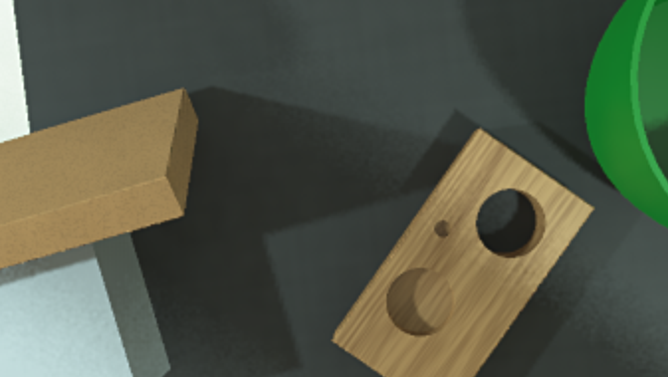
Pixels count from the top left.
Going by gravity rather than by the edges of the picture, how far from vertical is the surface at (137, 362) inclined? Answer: roughly 1 degree
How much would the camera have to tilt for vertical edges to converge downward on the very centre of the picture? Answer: roughly 4 degrees
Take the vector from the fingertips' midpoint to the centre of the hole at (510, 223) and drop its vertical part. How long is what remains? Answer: roughly 5.5 cm
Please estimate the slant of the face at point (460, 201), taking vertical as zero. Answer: roughly 90 degrees
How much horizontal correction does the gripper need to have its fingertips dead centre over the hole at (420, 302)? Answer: roughly 1.8 cm
